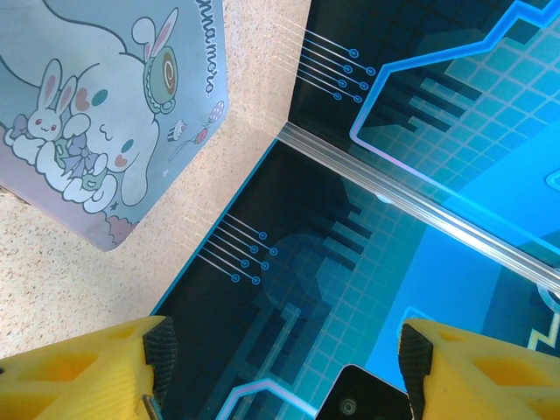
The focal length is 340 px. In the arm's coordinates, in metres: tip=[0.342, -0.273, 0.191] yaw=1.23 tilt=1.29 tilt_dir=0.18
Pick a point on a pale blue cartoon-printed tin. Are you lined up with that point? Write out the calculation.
Pale blue cartoon-printed tin: at (104, 113)
Spot straight below the gripper: left of the image
Offset right in the image: about 0.031 m
Offset up in the image: about -0.036 m
Image right, in the arm's axes = (cos(yaw), sin(yaw)) = (cos(1.23), sin(1.23)) = (0.334, 0.942)
Image up, in the arm's axes = (-sin(yaw), cos(yaw)) = (-0.942, 0.334)
Move = offset right * image right + offset up * image up = 0.031 * (0.334, 0.942) + (-0.036) * (-0.942, 0.334) = (0.044, 0.017) m
Goal = tip + move = (0.342, -0.273) + (0.044, 0.017) = (0.386, -0.256) m
Distance to move = sqrt(0.044^2 + 0.017^2) = 0.047 m
Lined up (within 0.02 m)? 0.047 >= 0.02, so no
